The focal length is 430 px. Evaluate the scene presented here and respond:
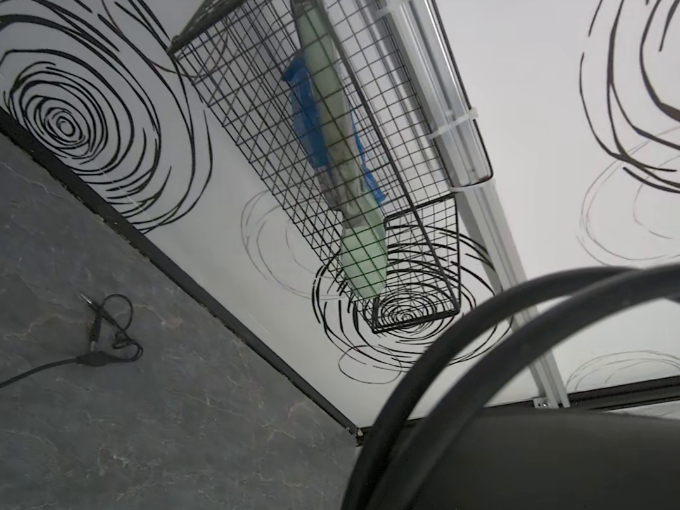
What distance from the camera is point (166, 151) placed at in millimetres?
526

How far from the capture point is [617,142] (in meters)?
0.442

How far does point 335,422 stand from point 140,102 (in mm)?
617

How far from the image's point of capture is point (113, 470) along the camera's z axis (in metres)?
0.437

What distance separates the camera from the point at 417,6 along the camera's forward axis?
1.174 feet

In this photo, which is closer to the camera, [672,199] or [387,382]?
[672,199]

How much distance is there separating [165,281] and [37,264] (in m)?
0.155

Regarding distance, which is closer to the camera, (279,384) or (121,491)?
(121,491)

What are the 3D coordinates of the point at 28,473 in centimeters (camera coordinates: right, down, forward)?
(-28.4, 18.7, 37.4)

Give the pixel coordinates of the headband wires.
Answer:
(401, 411)

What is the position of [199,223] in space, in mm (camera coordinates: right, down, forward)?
(-191, -37, 590)

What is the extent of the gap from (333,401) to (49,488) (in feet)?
1.788

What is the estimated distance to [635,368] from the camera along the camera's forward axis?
0.686 m

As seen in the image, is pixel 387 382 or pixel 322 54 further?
pixel 387 382

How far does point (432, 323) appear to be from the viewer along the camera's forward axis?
26.53 inches

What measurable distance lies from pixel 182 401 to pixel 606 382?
27.66 inches

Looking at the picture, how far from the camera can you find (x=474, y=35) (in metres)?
0.397

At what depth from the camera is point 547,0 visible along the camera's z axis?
37.4 centimetres
